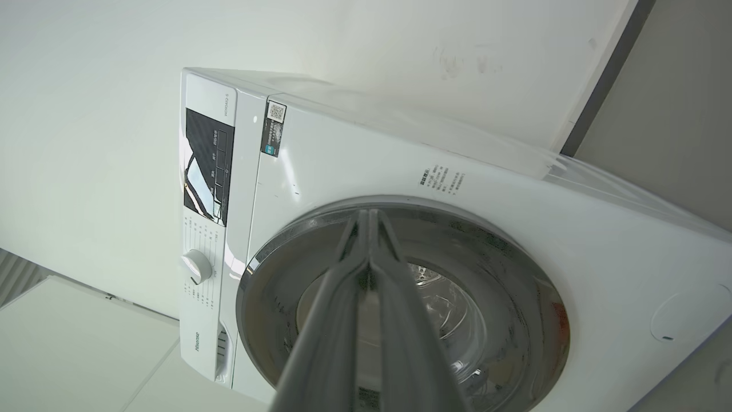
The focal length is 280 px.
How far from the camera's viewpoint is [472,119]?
847 millimetres

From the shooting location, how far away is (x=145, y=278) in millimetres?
1247

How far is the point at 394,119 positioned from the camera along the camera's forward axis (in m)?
0.416

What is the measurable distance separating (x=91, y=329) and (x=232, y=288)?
1.218 m

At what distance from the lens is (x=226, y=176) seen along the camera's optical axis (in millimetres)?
388

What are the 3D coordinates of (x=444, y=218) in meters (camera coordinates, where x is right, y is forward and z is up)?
(0.092, 0.320, -0.017)

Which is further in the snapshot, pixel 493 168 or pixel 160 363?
pixel 160 363

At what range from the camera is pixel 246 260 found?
1.440ft

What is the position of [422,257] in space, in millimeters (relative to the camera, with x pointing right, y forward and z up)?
(76, 365, -69)

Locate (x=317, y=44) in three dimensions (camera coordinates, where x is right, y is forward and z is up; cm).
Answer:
(-13.6, 83.1, 47.1)

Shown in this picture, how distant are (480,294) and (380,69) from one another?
69.9 centimetres

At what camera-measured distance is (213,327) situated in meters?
0.522

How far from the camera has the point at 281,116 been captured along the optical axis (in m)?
0.339

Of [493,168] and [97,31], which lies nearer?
[493,168]

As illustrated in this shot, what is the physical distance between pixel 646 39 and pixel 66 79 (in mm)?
1816

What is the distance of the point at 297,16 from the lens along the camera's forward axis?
2.657ft

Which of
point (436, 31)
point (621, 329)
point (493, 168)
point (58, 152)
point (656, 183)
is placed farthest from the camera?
point (58, 152)

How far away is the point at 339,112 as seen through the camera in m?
0.348

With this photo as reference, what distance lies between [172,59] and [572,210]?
1.132 metres

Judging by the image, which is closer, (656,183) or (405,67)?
(656,183)

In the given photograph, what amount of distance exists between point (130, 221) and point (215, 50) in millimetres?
795

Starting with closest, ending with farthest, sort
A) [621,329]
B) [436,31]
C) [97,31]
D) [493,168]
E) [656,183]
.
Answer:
1. [493,168]
2. [621,329]
3. [656,183]
4. [436,31]
5. [97,31]

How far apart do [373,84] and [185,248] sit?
0.666 m
